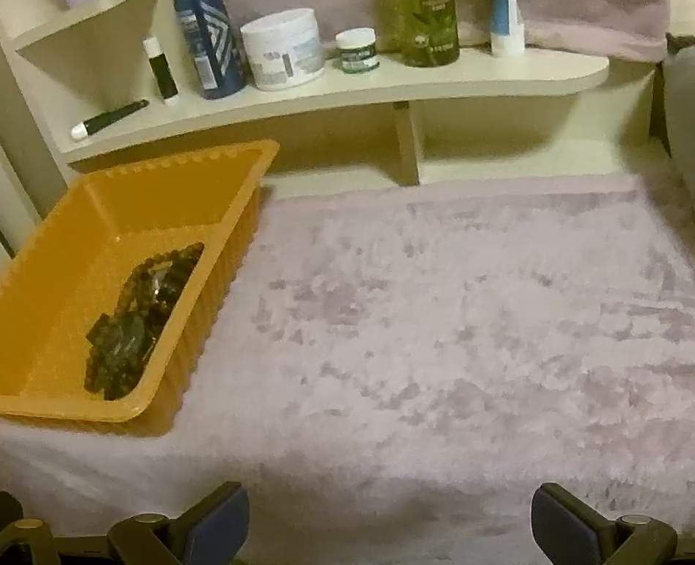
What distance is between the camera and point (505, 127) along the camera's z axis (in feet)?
1.688

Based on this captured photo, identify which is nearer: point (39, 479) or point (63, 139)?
point (39, 479)

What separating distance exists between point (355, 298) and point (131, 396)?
172 millimetres

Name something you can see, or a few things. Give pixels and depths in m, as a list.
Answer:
- white jar (283, 50): 0.429 m
- tray (28, 323): 0.406 m
- blue bottle (205, 22): 0.427 m
- cream shelf (334, 90): 0.426 m

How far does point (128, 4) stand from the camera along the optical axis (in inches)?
18.89

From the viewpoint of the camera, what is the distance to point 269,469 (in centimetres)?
29.7

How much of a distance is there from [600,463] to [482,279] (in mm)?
157

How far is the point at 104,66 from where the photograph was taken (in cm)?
52.9

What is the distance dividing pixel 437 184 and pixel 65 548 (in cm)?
43.5

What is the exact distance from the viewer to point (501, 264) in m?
0.378

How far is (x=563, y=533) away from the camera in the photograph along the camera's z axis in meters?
0.096

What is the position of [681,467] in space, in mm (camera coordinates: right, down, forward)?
(180, 95, 241)

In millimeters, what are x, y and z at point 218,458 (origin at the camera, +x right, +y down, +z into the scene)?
(-78, 102, 305)

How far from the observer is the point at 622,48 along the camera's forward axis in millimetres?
410

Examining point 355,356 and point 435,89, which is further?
point 435,89

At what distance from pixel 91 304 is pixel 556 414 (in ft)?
1.275

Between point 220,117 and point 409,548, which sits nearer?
point 409,548

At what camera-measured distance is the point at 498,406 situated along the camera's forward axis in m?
0.292
